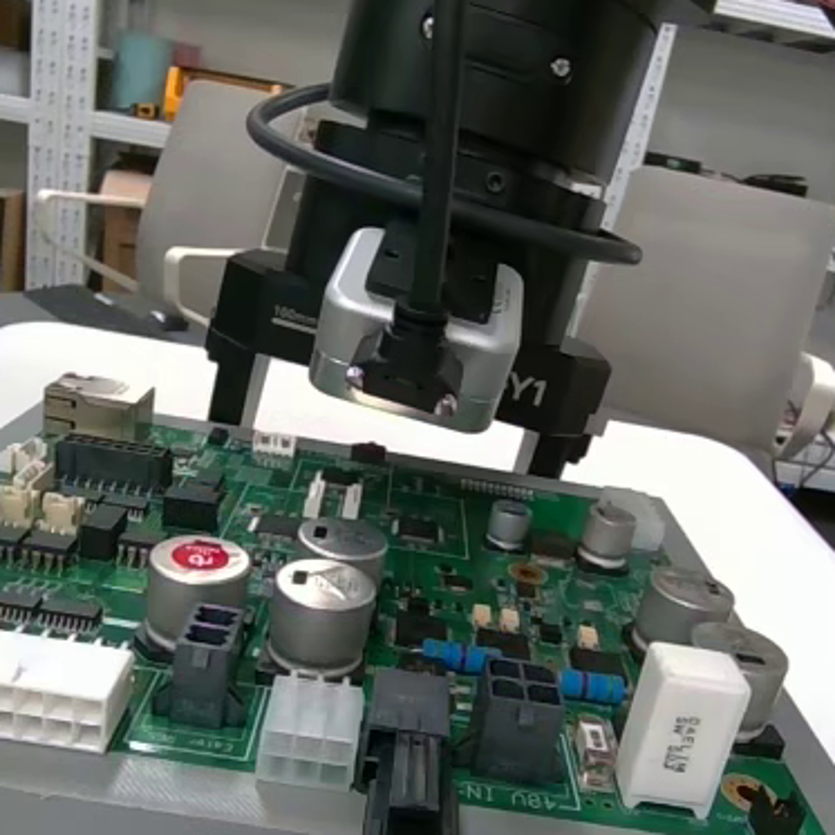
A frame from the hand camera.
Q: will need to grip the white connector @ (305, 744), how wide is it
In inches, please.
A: 0.6
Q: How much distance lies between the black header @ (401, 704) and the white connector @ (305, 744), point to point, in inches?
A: 0.6
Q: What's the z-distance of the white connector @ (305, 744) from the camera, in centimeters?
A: 12.9
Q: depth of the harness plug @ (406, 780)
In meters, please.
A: 0.122
